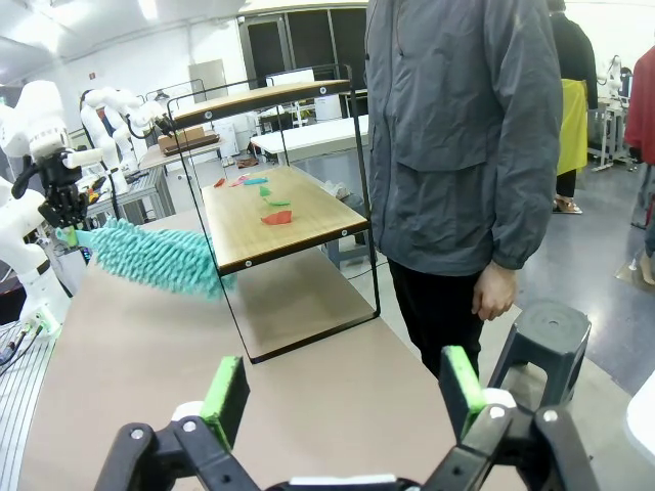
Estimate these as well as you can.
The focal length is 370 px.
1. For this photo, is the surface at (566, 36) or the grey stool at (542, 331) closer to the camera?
the grey stool at (542, 331)
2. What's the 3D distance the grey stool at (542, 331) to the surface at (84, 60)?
6.77 metres
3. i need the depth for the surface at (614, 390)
1.06 metres
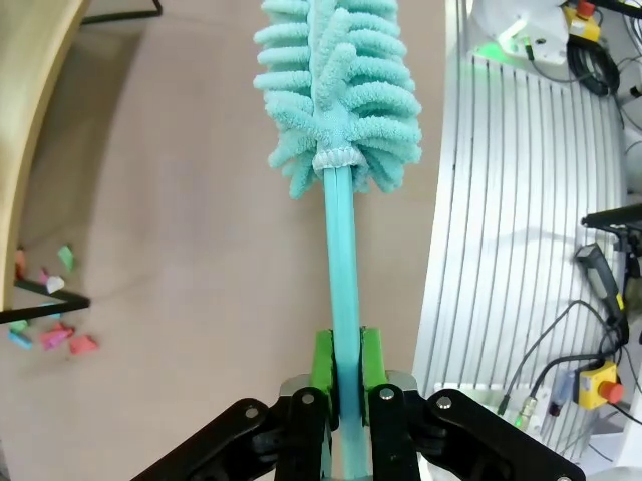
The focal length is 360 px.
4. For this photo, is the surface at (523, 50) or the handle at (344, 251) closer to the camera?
the handle at (344, 251)
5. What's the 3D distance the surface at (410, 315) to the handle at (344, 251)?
0.30 metres
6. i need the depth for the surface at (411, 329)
0.40 metres
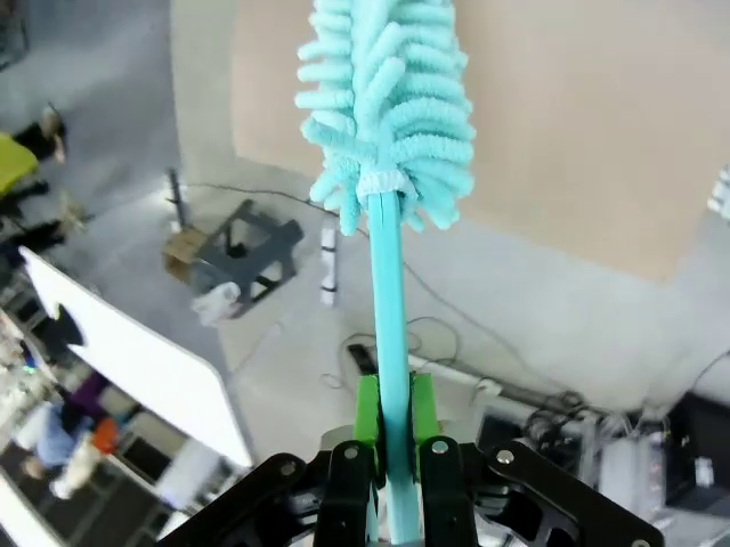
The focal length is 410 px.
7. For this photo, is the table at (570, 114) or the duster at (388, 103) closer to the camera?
the duster
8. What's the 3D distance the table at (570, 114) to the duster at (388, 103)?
0.33 metres
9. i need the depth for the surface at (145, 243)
2.39 metres
